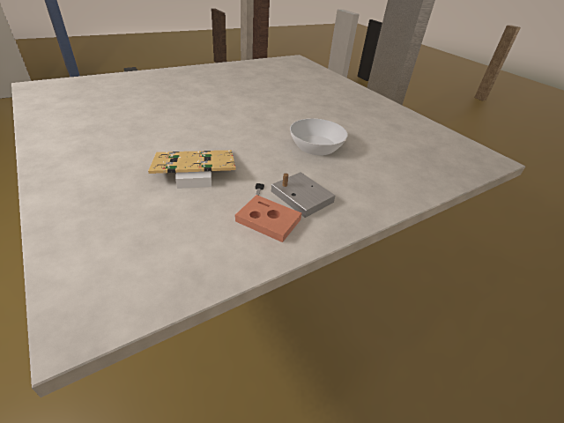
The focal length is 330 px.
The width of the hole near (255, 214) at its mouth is 21 mm.
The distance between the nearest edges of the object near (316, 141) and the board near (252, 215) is 214 mm.
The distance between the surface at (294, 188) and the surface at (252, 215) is 114 mm.
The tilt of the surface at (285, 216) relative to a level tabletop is 0 degrees.
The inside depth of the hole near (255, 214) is 12 mm.
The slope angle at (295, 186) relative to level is 0 degrees.
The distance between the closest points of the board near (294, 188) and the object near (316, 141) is 96 mm.
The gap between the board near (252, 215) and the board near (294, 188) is 10 mm.
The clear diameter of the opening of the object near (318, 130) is 142 mm.
